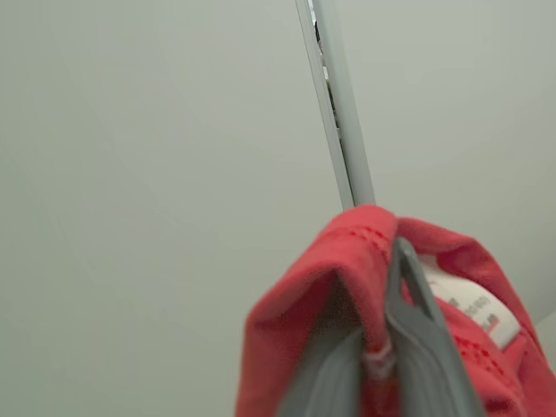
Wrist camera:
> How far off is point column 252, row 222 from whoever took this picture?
715mm
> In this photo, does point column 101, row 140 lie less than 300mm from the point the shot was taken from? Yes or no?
No
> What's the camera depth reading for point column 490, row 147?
982mm
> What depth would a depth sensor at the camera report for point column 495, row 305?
92mm
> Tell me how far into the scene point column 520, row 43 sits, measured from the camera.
1038mm
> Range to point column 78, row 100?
619mm
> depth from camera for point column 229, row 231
699mm
